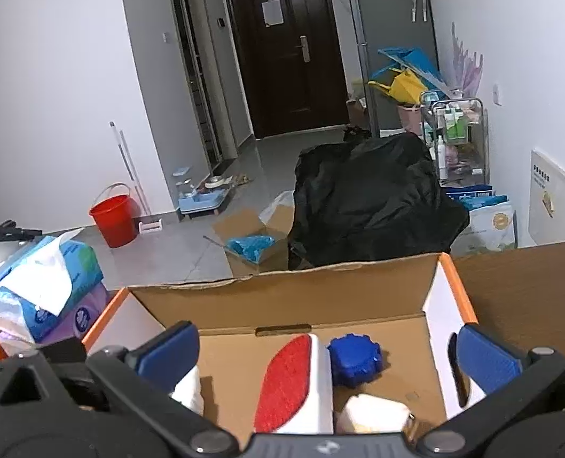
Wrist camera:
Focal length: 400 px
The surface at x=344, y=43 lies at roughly 406 centimeters from the camera.
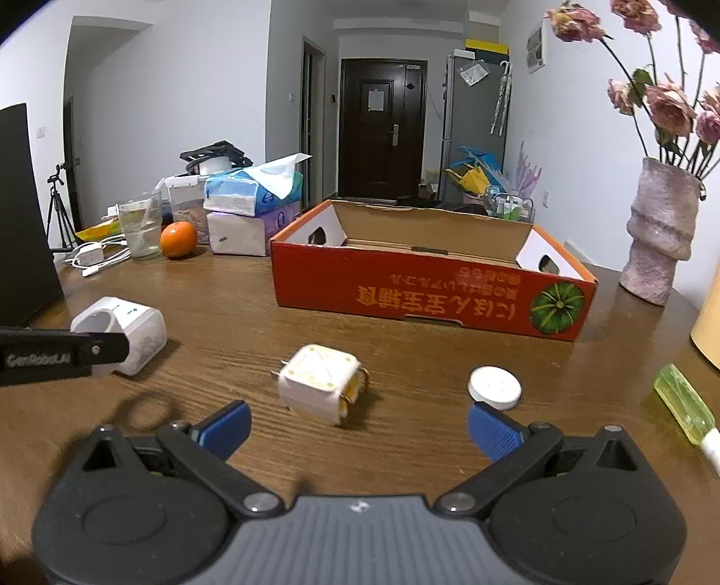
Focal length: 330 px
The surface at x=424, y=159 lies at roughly 415 centimeters from the camera.
